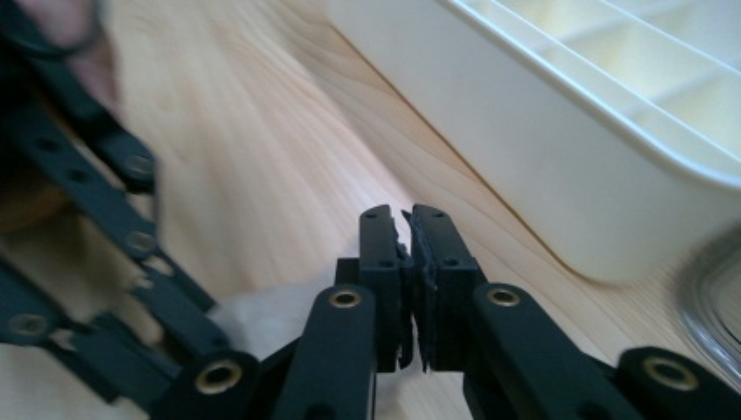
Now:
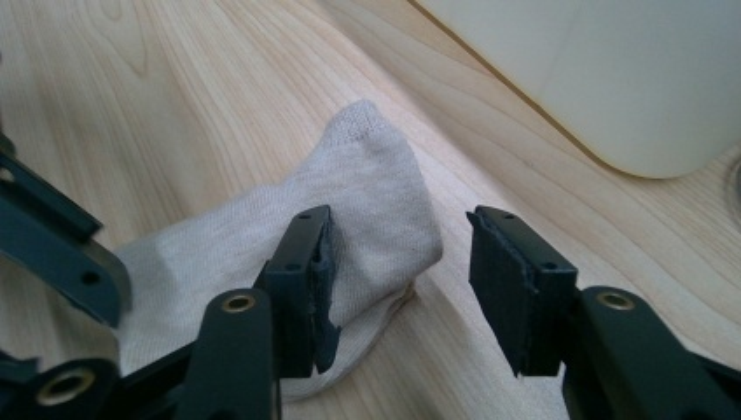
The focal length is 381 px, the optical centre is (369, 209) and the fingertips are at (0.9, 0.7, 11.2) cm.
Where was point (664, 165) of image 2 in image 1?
[615, 274]
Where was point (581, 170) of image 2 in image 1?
[548, 271]
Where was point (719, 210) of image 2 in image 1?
[661, 314]
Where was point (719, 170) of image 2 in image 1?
[662, 279]
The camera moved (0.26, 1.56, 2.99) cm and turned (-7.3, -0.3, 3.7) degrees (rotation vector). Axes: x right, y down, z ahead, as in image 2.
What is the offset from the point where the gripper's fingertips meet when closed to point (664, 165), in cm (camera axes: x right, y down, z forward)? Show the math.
Same point in image 1: (615, 274)
Lens distortion: small
Without the rotation = (615, 274) rotated by (7.3, 0.3, -3.7) degrees = (617, 209)
Shift in x = 617 - 664 = -47 px
Pixels from centre = 617 - 369 = 248 px
Depth = (focal length · move right - pixels from centre · move ahead) / shift = (381 · 0.26 - 248 · 2.99) / (-47) = (99.06 - 741.52) / (-47) = -642.46 / (-47) = 13.7 cm
Right of the camera = (x - centre x) · depth / focal length = (664 - 369) · 13.7 / 381 = 10.6 cm
Down from the camera = (y - centre y) · depth / focal length = (165 - 209) · 13.7 / 381 = -1.6 cm
Offset = (right, down, depth) - fingertips = (10.6, -1.6, 13.7) - (0.9, 0.7, 11.2) = (9.7, -2.3, 2.5) cm
Would the fingertips close on that exact spot? no
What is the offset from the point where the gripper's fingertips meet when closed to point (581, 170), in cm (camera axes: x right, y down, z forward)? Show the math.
Same point in image 1: (548, 271)
Lens distortion: small
Without the rotation = (548, 271) rotated by (7.3, 0.3, -3.7) degrees = (551, 210)
Shift in y = 210 - 170 = 40 px
Pixels from centre = 210 - 209 = 1 px
Depth = (focal length · move down - pixels from centre · move ahead) / shift = (381 · 1.56 - 1 · 2.99) / 40 = (594.36 - 2.99) / 40 = 591.37 / 40 = 14.8 cm
Right of the camera = (x - centre x) · depth / focal length = (581 - 369) · 14.8 / 381 = 8.2 cm
Down from the camera = (y - centre y) · depth / focal length = (170 - 209) · 14.8 / 381 = -1.5 cm
Offset = (right, down, depth) - fingertips = (8.2, -1.5, 14.8) - (0.9, 0.7, 11.2) = (7.3, -2.2, 3.6) cm
Would the fingertips close on that exact spot? no
